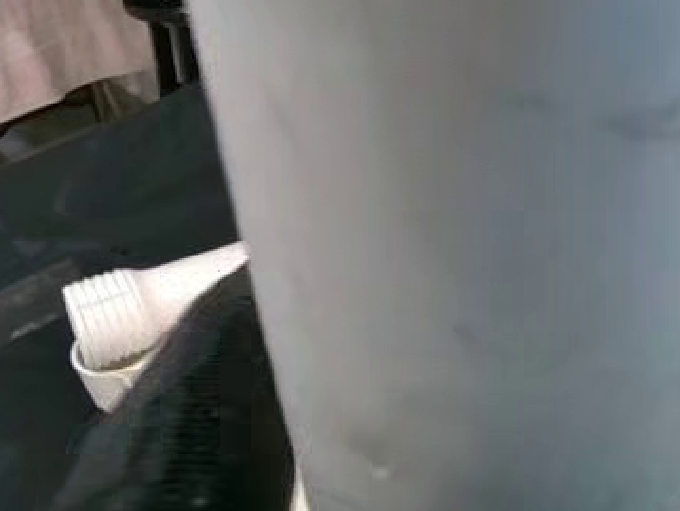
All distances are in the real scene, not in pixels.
I'm wondering how far the spot at (264, 297) is from the spot at (97, 454).
Measured in 3D, the distance from the spot at (97, 454) to the spot at (264, 297) is 2.0 centimeters.
From this vantage point, how far off is the spot at (0, 29)?
Relative to the camera, the spot at (0, 29) sits at a depth of 106.7 centimeters.
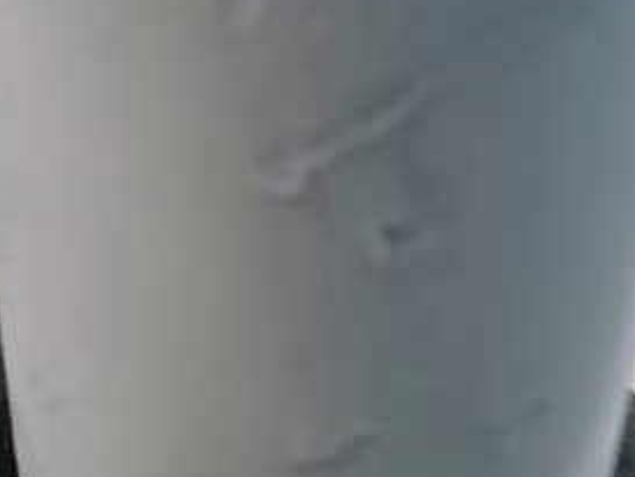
I'm wondering how far the spot at (1, 238) is from the spot at (617, 3).
Measured in 3D, the distance from the spot at (617, 3) to the spot at (1, 238) is 4.0 centimeters.
From this vantage point, how far off is the spot at (617, 3)?
Relative to the camera, the spot at (617, 3) sits at a depth of 5.2 centimeters.
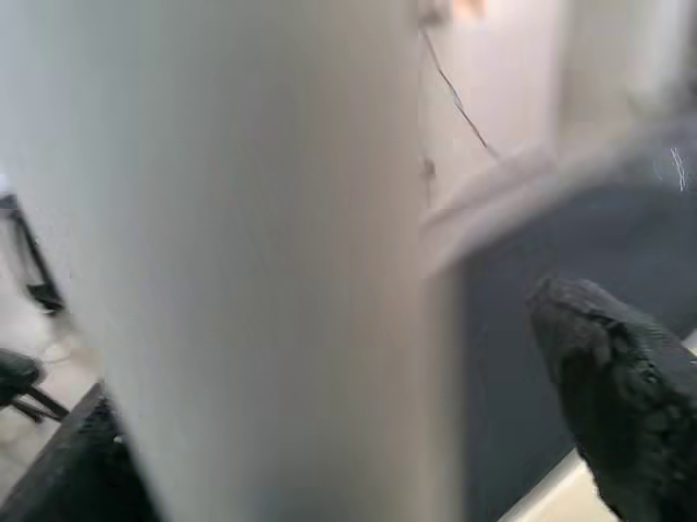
I'm wondering how far the spot at (318, 22) is from the spot at (326, 219).
Measured in 3D, the distance from the spot at (326, 219) to the spot at (318, 22) is 2.3 centimeters.
From this vantage point, how far off is the spot at (619, 454)?
Relative to the camera, the spot at (619, 454) sits at a depth of 6.5 centimeters.
